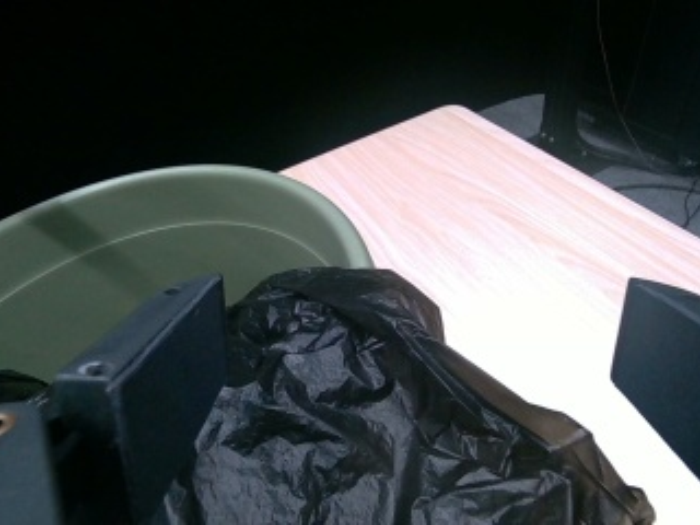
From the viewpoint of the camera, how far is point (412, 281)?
43.0 centimetres

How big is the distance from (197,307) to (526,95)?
1654mm

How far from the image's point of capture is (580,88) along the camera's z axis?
1510mm

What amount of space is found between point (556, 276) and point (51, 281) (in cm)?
36.9

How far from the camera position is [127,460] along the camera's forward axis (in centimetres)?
6.3

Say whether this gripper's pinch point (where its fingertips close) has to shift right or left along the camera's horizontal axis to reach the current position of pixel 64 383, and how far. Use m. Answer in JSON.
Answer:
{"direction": "left", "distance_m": 0.050}

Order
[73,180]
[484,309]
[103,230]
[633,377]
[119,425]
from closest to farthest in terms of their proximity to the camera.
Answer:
[119,425] < [633,377] < [103,230] < [484,309] < [73,180]

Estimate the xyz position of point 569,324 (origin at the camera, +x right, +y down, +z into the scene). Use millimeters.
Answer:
(175, 50, 369)

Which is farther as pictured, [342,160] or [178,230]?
[342,160]

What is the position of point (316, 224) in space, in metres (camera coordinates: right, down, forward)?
(-0.015, -0.018, 0.219)

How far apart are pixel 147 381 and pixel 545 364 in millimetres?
337

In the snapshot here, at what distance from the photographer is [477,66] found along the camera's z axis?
53.15 inches

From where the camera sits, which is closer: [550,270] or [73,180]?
[550,270]

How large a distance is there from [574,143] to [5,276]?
5.514 ft

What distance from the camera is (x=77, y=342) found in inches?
10.68

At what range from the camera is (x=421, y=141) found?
599 millimetres

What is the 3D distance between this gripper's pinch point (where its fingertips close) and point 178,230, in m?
0.186

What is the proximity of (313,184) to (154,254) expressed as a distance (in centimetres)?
31.9

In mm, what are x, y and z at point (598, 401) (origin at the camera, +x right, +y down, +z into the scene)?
(173, 97, 321)

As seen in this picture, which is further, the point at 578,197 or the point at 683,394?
the point at 578,197

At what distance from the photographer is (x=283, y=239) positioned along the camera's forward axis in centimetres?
24.5

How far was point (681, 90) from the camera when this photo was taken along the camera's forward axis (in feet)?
4.354

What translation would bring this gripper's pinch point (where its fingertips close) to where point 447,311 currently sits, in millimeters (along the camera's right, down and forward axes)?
(68, 35, 287)

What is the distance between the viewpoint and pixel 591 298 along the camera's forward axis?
384mm

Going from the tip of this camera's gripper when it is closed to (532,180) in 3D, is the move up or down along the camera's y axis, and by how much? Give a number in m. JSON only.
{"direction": "up", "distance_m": 0.096}

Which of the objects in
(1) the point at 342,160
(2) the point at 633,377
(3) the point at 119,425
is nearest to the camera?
(3) the point at 119,425
